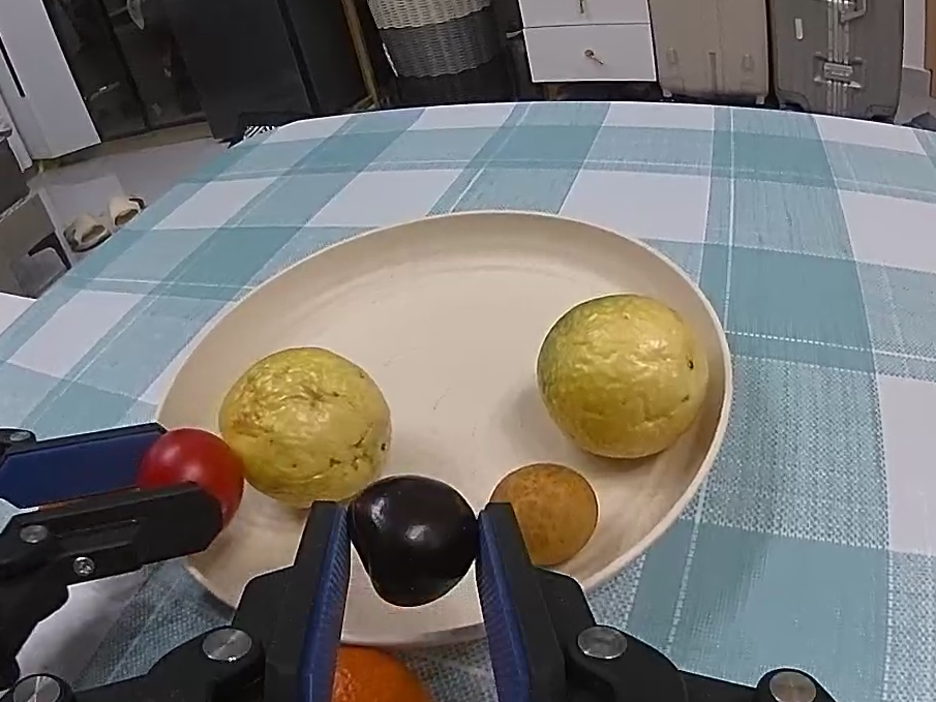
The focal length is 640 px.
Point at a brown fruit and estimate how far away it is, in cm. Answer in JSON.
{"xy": [554, 501], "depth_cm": 16.5}
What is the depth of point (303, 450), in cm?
18.4
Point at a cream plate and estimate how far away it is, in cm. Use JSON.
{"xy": [445, 305], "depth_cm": 28.5}
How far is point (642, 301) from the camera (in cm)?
18.1
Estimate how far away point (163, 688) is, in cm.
6.8
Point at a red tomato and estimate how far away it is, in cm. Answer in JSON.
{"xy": [186, 455], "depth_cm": 17.0}
